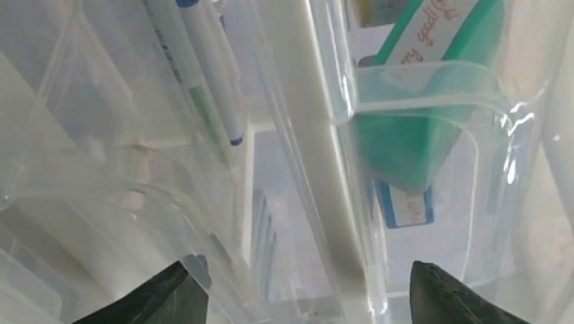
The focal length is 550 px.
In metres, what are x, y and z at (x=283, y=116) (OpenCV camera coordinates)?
(-0.001, -0.007, 0.091)

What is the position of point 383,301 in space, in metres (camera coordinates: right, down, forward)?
(0.028, 0.041, 0.157)

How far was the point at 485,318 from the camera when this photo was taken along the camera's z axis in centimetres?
9.5

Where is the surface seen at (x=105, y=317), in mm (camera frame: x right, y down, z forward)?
(-33, 28, 99)

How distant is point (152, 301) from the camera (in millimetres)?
106

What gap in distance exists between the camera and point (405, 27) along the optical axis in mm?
116

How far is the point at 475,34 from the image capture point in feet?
0.369

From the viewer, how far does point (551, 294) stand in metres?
0.166

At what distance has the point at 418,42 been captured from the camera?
0.114 metres

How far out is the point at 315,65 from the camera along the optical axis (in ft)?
0.271

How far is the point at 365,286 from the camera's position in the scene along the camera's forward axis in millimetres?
138

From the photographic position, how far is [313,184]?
0.105 m
